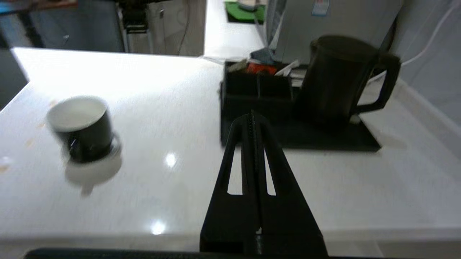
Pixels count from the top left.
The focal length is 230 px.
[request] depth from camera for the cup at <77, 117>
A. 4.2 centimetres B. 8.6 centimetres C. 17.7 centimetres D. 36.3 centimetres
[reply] D
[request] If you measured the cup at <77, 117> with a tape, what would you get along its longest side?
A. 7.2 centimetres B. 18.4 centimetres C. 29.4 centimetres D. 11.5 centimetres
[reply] D
